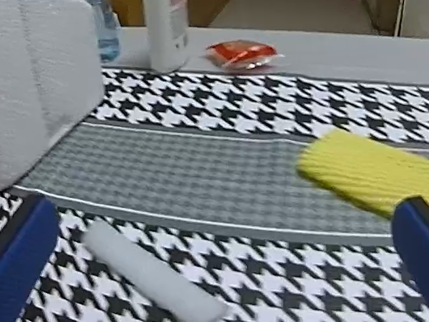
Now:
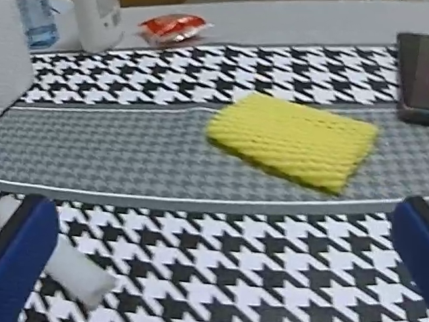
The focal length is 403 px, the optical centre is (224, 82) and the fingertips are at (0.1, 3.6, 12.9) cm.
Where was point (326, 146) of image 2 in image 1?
[409, 184]
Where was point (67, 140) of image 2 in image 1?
[151, 163]
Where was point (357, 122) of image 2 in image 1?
out of view
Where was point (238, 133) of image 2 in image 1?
[328, 167]
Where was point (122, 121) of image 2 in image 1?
[206, 148]
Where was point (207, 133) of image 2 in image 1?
[297, 166]
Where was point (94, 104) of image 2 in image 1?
[173, 127]
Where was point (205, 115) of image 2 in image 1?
[292, 148]
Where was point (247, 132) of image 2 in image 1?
[336, 167]
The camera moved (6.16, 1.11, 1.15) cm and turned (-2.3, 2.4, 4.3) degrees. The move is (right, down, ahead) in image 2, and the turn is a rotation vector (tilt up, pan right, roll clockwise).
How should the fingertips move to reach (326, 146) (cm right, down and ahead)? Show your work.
Match in image 1: (409, 184)
Lens distortion: too large to triangulate
Depth by eye ≈ 26.2 cm
Right of the camera ≈ 6.9 cm
Down from the camera ≈ 4.3 cm
From the fingertips = (right, down, depth) - fingertips = (6.9, 4.3, 26.2) - (0.1, 3.6, 12.9) = (6.8, 0.7, 13.3) cm
If I closed now, would that point be between the fingertips? no
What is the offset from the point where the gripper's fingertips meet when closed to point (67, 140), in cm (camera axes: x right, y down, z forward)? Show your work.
Match in image 1: (151, 163)
Lens distortion: too large to triangulate
Depth by eye ≈ 31.8 cm
Right of the camera ≈ -13.2 cm
Down from the camera ≈ 4.8 cm
From the fingertips = (right, down, depth) - fingertips = (-13.2, 4.8, 31.8) - (0.1, 3.6, 12.9) = (-13.3, 1.2, 18.9) cm
If I closed now, would that point be between the fingertips? no
